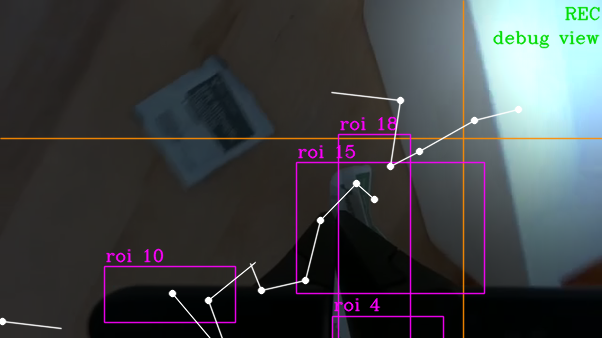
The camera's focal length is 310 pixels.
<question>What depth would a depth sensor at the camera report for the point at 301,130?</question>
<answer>Around 16.9 cm</answer>
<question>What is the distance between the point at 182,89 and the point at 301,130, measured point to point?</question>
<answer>Around 6.5 cm</answer>
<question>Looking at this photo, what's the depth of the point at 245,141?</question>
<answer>Around 16.2 cm</answer>
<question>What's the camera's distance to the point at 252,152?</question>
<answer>Around 16.5 cm</answer>
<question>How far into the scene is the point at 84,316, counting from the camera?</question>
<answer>Around 15.9 cm</answer>
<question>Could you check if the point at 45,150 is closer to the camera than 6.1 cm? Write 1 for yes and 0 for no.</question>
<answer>0</answer>
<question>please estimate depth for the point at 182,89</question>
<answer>Around 15.1 cm</answer>
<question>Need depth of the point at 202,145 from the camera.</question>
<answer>Around 15.8 cm</answer>
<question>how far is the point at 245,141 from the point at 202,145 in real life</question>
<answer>Around 2.2 cm</answer>
